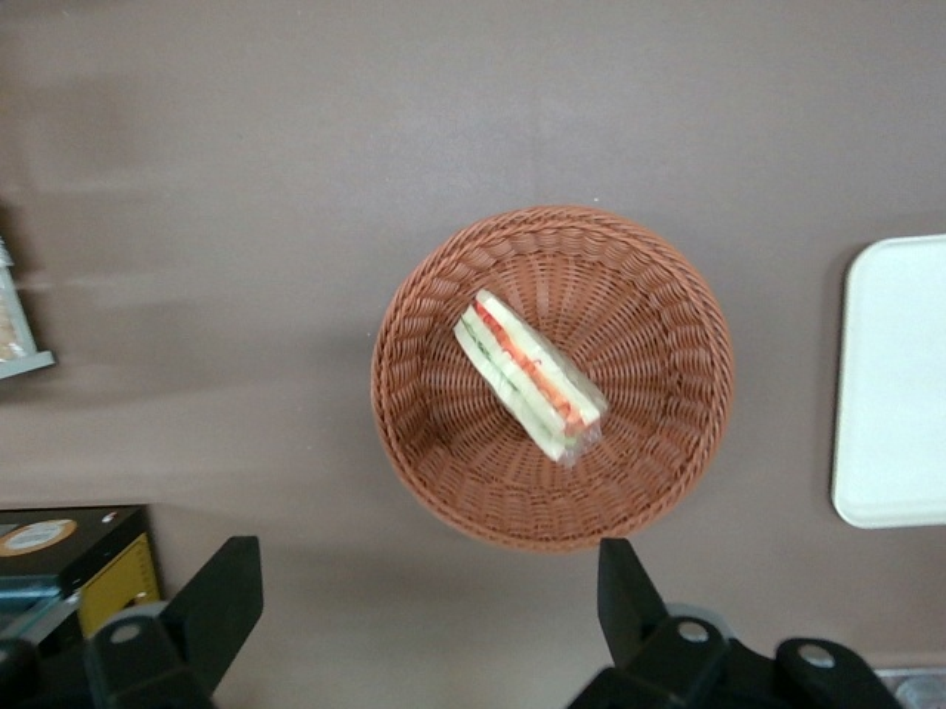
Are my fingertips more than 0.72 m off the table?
No
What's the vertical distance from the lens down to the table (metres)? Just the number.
0.504
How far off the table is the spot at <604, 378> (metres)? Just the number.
0.018
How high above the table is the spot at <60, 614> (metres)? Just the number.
0.130
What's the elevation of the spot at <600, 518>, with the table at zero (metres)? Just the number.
0.042
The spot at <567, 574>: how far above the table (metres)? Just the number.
0.000
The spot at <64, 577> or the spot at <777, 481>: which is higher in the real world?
spot at <64, 577>
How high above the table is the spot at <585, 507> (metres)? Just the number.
0.030
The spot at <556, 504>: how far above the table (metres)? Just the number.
0.023
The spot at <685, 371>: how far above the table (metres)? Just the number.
0.028
